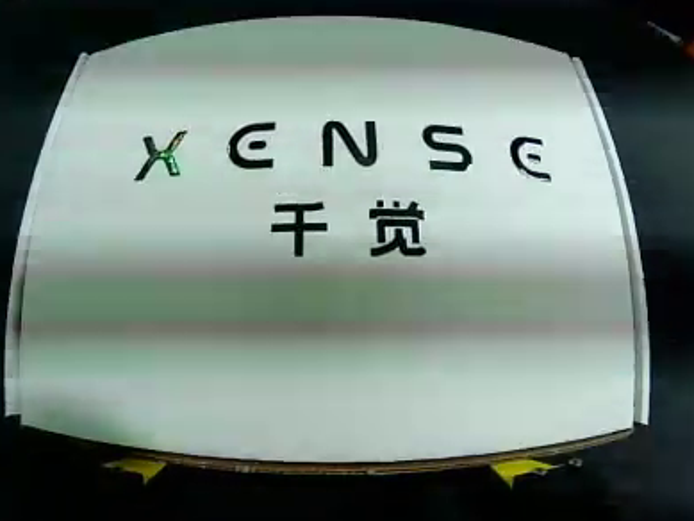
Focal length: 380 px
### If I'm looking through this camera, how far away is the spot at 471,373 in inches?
Somewhere near 3.2 inches.

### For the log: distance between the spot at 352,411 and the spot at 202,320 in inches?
They're about 1.5 inches apart.

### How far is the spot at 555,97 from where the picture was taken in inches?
The camera is 4.1 inches from the spot at 555,97.

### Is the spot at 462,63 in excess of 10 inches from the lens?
no

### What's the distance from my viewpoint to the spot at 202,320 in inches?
Roughly 3.2 inches from the viewpoint.

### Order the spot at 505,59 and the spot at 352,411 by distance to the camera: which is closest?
Looks like the spot at 352,411.

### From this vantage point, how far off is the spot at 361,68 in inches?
Estimated at 4.0 inches.

